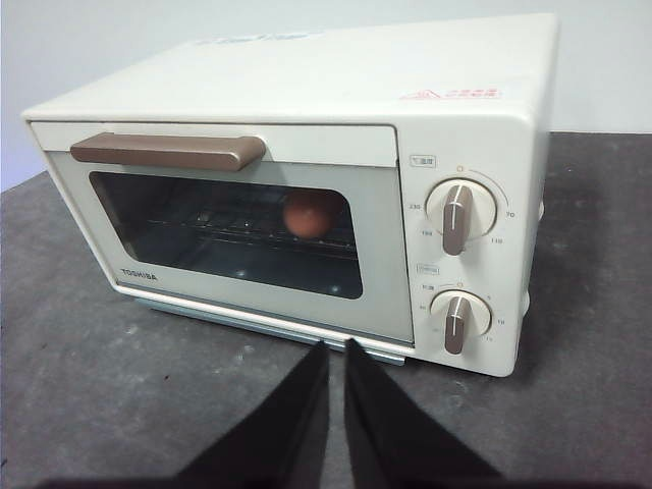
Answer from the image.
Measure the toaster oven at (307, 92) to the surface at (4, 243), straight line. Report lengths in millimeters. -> 558
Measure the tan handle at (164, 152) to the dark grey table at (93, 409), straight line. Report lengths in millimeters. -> 226
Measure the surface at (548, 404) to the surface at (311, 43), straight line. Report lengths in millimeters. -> 333
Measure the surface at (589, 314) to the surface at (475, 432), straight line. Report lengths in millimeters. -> 147
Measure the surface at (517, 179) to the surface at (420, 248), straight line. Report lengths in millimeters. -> 68
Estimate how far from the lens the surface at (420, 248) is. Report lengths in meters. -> 0.27
